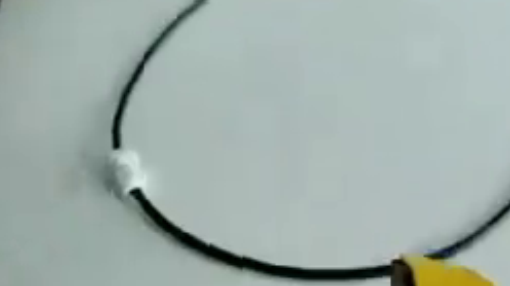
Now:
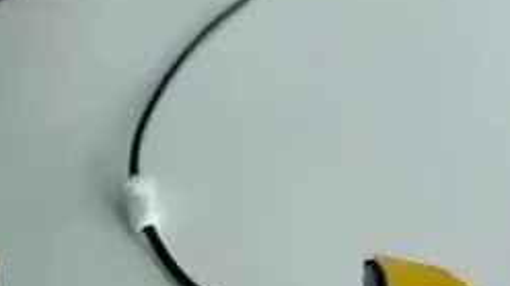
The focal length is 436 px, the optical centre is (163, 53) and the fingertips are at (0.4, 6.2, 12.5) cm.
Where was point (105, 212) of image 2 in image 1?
[94, 184]
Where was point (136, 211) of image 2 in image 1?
[122, 177]
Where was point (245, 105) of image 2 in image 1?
[212, 89]
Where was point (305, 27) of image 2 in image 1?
[258, 21]
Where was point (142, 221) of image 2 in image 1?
[129, 185]
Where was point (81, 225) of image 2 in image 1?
[73, 198]
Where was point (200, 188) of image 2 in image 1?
[179, 161]
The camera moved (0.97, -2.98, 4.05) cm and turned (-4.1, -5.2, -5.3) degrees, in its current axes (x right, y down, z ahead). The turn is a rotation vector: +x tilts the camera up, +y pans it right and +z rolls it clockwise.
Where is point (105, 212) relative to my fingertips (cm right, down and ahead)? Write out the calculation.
Same point in image 1: (94, 184)
Lens distortion: small
With the camera's turn undone = (94, 184) rotated by (4.1, 5.2, 5.3) degrees = (125, 145)
Parallax in y = 145 - 212 = -67 px
Pixels from centre = 145 - 53 = 92 px
Depth = (focal length * move down - pixels from centre * move ahead) / parallax = (436 * (-2.98) - 92 * 4.05) / (-67) = (-1299.28 - 372.6) / (-67) = -1671.88 / (-67) = 25.0 cm
Right of the camera ~ -3.5 cm
Down from the camera ~ 9.6 cm
From the fingertips = (right, down, depth) - fingertips = (-3.5, 9.6, 25.0) - (0.4, 6.2, 12.5) = (-3.9, 3.4, 12.5) cm
Between the fingers? no
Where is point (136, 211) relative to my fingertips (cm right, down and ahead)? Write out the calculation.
Same point in image 1: (122, 177)
Lens distortion: small
With the camera's turn undone = (122, 177) rotated by (4.1, 5.2, 5.3) degrees = (152, 141)
Parallax in y = 141 - 211 = -70 px
Pixels from centre = 141 - 53 = 88 px
Depth = (focal length * move down - pixels from centre * move ahead) / parallax = (436 * (-2.98) - 88 * 4.05) / (-70) = (-1299.28 - 356.4) / (-70) = -1655.68 / (-70) = 23.7 cm
Right of the camera ~ -1.5 cm
Down from the camera ~ 9.0 cm
From the fingertips = (right, down, depth) - fingertips = (-1.5, 9.0, 23.7) - (0.4, 6.2, 12.5) = (-1.9, 2.8, 11.2) cm
Between the fingers? no
